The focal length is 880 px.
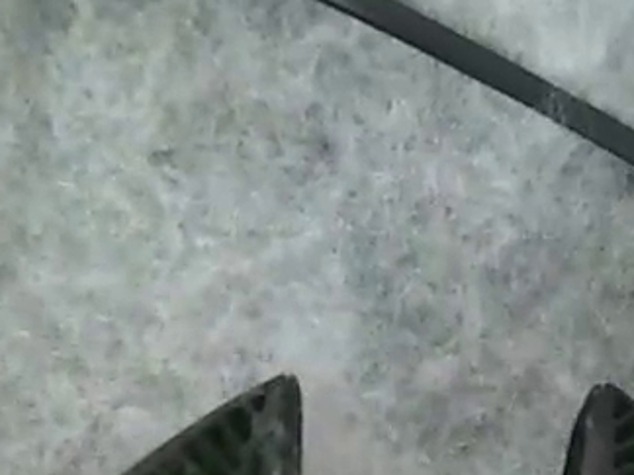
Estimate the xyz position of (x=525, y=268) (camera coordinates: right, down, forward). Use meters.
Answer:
(0.036, 0.005, 0.151)

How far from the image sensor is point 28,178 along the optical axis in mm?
148

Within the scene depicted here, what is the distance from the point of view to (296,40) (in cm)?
14.8

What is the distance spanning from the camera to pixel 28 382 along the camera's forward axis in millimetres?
150

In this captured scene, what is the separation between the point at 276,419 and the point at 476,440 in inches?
1.92

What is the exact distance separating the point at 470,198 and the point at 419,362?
0.03 metres

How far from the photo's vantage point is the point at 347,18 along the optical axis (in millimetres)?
148

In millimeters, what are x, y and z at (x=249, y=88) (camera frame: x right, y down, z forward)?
(-11, -25, 148)

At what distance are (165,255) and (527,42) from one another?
0.07m

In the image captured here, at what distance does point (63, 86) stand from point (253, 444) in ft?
0.23

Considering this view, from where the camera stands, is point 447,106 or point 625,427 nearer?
point 625,427

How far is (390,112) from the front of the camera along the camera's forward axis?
0.488 ft

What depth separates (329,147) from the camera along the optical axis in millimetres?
149

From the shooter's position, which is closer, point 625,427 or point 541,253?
point 625,427

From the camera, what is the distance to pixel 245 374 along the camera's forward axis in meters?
0.15

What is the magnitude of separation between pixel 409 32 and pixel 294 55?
0.02 m

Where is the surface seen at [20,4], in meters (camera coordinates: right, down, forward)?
(-0.047, -0.037, 0.146)

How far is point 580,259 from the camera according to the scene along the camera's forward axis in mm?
152

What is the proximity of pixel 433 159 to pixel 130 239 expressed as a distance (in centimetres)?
5.2

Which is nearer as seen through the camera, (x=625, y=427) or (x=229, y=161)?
(x=625, y=427)

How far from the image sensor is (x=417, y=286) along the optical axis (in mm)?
151
